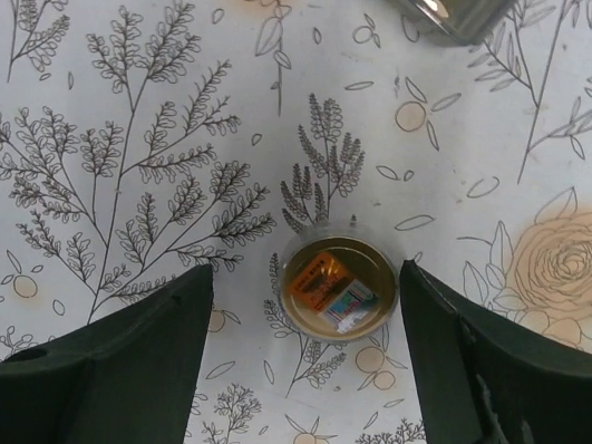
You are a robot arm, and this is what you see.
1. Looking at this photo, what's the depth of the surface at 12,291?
16.3 cm
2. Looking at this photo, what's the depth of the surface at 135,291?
16.0 cm
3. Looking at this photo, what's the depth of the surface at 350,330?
14.3 cm
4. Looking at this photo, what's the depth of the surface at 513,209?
14.1 cm
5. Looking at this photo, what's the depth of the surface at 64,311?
16.5 cm
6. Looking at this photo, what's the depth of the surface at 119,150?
14.3 cm
